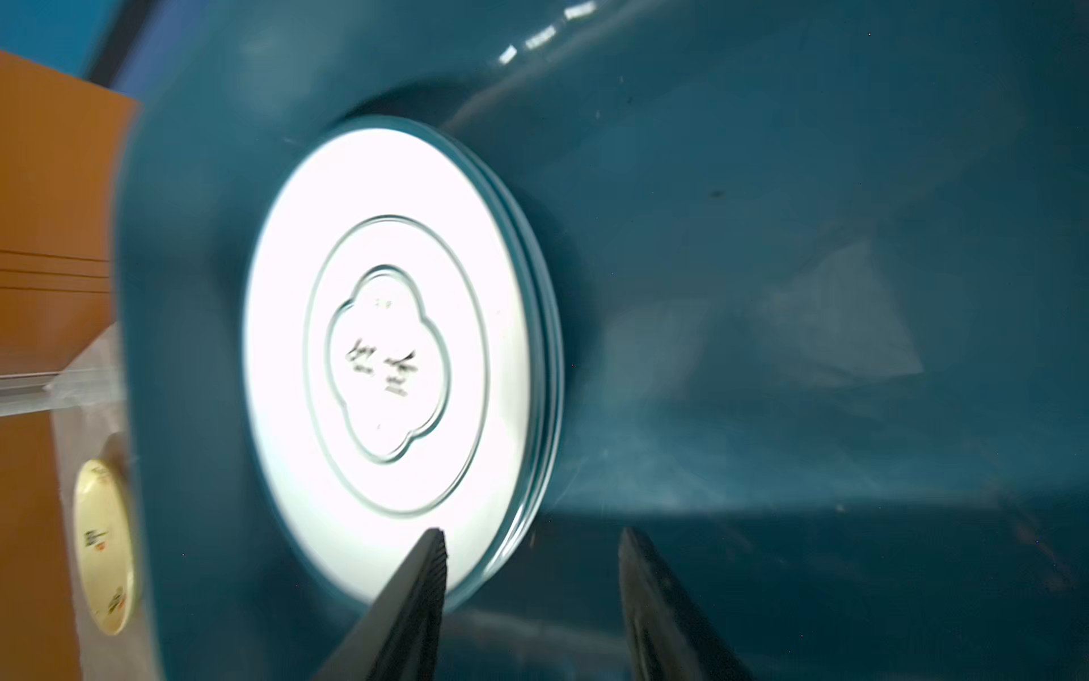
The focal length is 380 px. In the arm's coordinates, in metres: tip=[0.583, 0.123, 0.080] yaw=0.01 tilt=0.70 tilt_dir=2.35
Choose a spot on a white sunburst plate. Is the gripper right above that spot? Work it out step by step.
White sunburst plate: pixel (387, 344)
Where the gripper would land: (595, 483)
Offset right in the image ~ -0.085 m
Offset up in the image ~ 0.045 m
Image right, in the arm's axes = (cos(yaw), sin(yaw)) = (cos(0.01), sin(0.01)) = (1.000, 0.010)
Image up, in the arm's axes = (-sin(yaw), cos(yaw)) = (-0.010, 1.000)
Move = offset right * image right + offset up * image up = -0.085 * (1.000, 0.010) + 0.045 * (-0.010, 1.000) = (-0.085, 0.044) m
Goal = tip + move = (0.583, 0.123) + (-0.085, 0.044) = (0.498, 0.167) m
Length of the move = sqrt((-0.085)**2 + 0.044**2) = 0.096 m
Lined up (within 0.02 m)? 0.096 >= 0.02, so no
